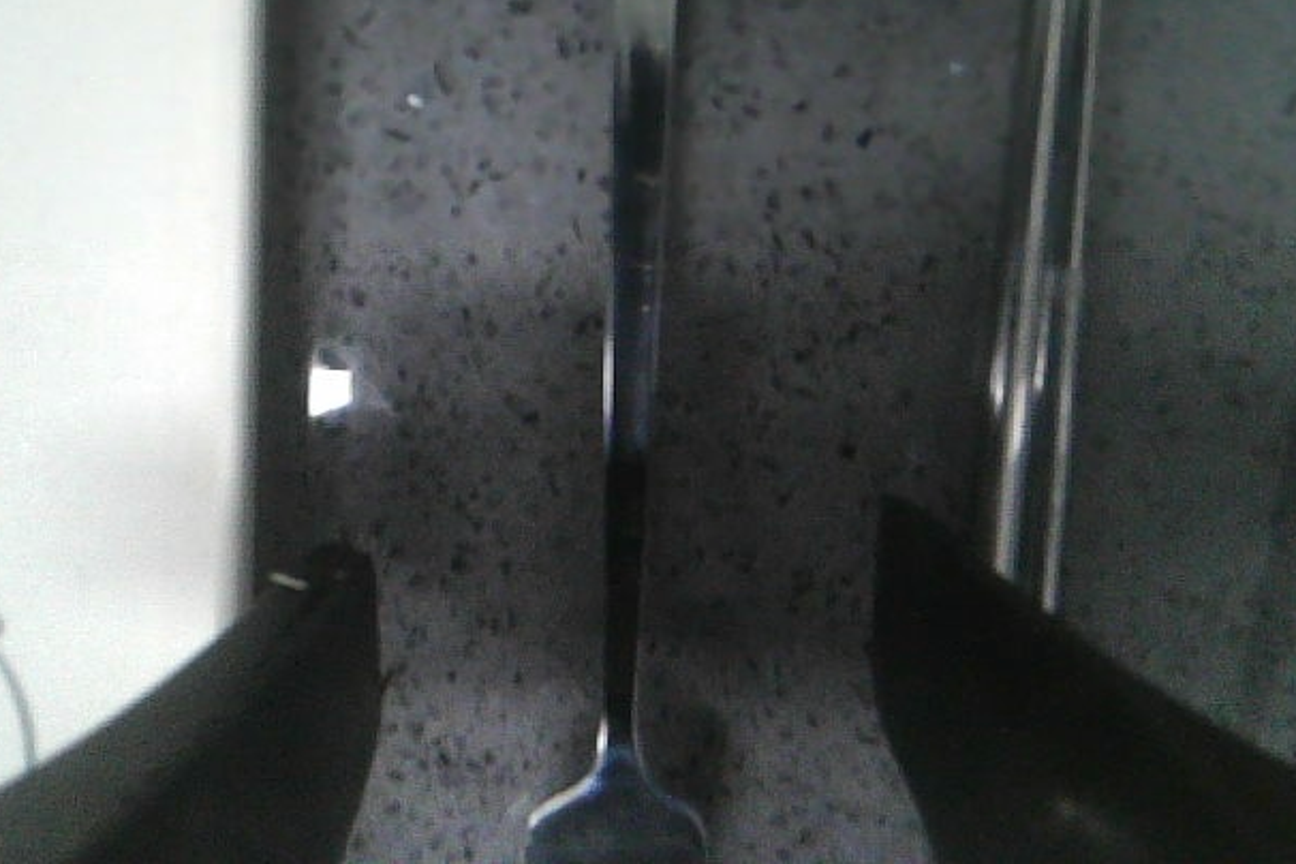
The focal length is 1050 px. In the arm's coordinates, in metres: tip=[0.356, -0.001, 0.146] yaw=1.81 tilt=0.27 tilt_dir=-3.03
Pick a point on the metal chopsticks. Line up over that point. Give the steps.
Metal chopsticks: pixel (1048, 266)
Spot straight below the gripper: (631, 540)
Error right in the image ≈ 0.056 m
Error up in the image ≈ 0.036 m
Image right, in the arm's axes = (cos(yaw), sin(yaw)) = (cos(1.81), sin(1.81)) = (-0.237, 0.972)
Image up, in the arm's axes = (-sin(yaw), cos(yaw)) = (-0.972, -0.237)
Move = error right * image right + error up * image up = 0.056 * (-0.237, 0.972) + 0.036 * (-0.972, -0.237) = (-0.048, 0.046) m
Target = tip + move = (0.356, -0.001) + (-0.048, 0.046) = (0.308, 0.045) m
Distance to move = sqrt((-0.048)^2 + 0.046^2) = 0.066 m
Lined up already (within 0.02 m)? 0.066 >= 0.02, so no
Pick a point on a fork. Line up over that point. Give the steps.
Fork: pixel (631, 266)
Spot straight below the gripper: (631, 540)
Error right in the image ≈ 0.001 m
Error up in the image ≈ 0.038 m
Image right, in the arm's axes = (cos(yaw), sin(yaw)) = (cos(1.81), sin(1.81)) = (-0.237, 0.972)
Image up, in the arm's axes = (-sin(yaw), cos(yaw)) = (-0.972, -0.237)
Move = error right * image right + error up * image up = 0.001 * (-0.237, 0.972) + 0.038 * (-0.972, -0.237) = (-0.037, -0.008) m
Target = tip + move = (0.356, -0.001) + (-0.037, -0.008) = (0.319, -0.009) m
Distance to move = sqrt((-0.037)^2 + (-0.008)^2) = 0.038 m
Lined up already (within 0.02 m)? 0.038 >= 0.02, so no
